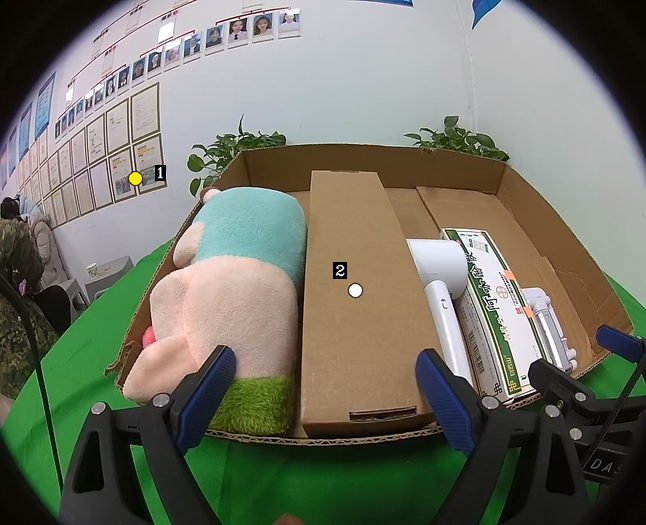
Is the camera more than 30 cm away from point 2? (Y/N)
N.
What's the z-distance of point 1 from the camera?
Approximately 106.8 cm.
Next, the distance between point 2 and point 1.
Approximately 159.6 cm.
